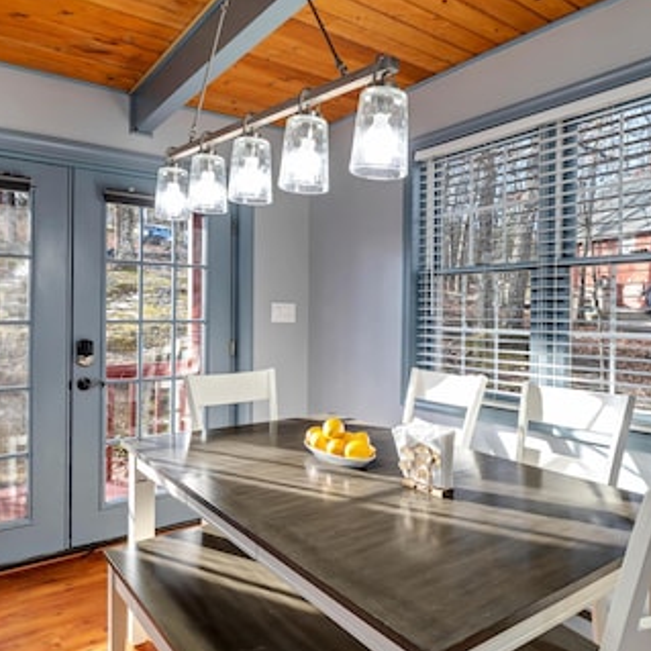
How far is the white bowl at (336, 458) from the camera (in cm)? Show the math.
Endpoints: (305, 448), (376, 458)
Physical size ≈ 20.9 cm
Size in the image = sqrt((376 - 305)^2 + (458 - 448)^2) = 72 px
Focal length ≈ 580 px
Distance = focal length * physical size / size in the image = 580 * 20.9 / 72 = 168.4 cm
